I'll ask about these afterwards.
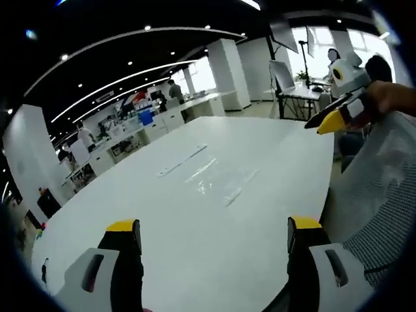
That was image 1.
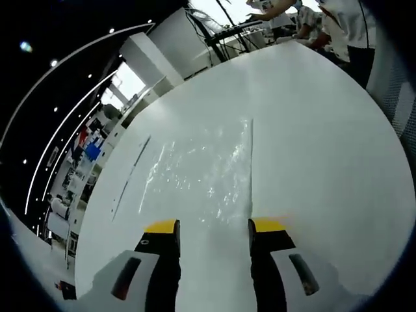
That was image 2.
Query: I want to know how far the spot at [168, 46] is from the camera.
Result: The camera is separated from the spot at [168, 46] by 3.43 m.
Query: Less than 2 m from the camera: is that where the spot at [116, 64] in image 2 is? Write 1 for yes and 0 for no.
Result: 0
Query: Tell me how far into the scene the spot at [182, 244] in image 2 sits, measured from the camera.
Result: From the lens, the spot at [182, 244] in image 2 is about 0.15 m away.
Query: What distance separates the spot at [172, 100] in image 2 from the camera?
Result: The camera sees the spot at [172, 100] in image 2 at a depth of 0.59 m.
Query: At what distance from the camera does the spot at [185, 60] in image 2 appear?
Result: The camera is separated from the spot at [185, 60] in image 2 by 3.85 m.
